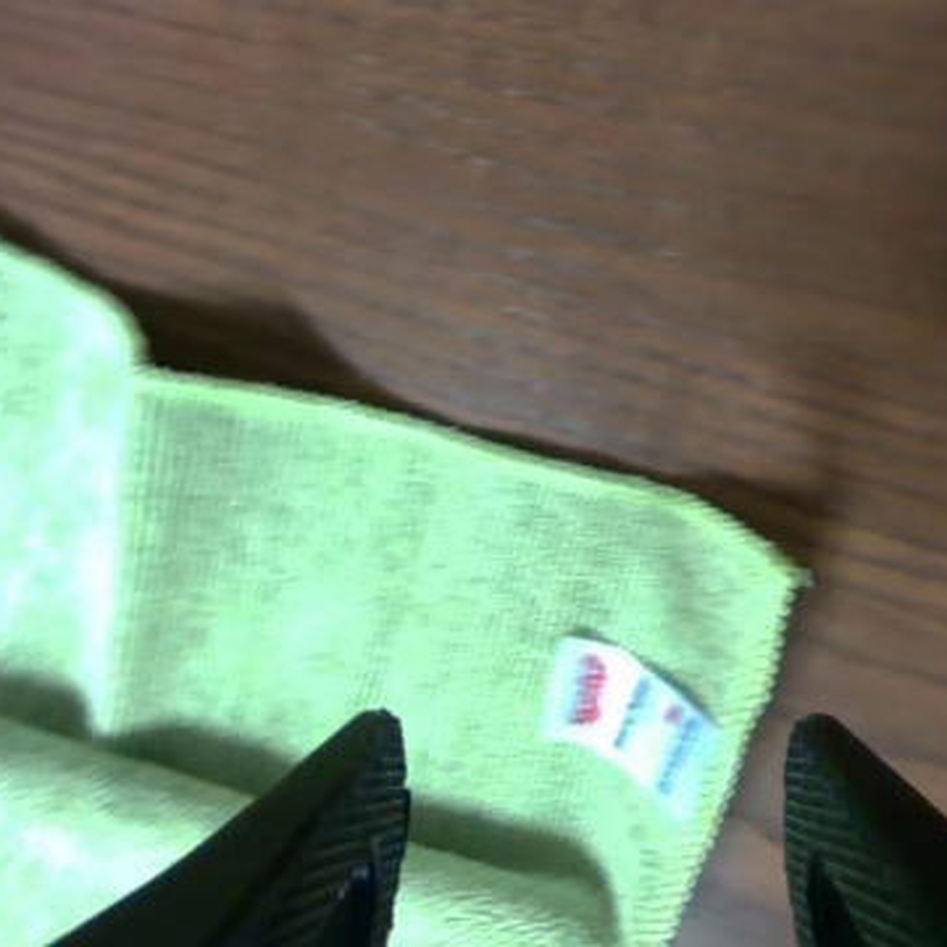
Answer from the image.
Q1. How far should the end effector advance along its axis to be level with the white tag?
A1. 6.6 cm

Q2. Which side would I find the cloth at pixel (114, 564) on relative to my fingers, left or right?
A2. left

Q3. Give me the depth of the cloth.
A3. 19.4 cm

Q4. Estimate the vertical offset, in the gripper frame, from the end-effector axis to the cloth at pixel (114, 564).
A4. 2.9 cm down

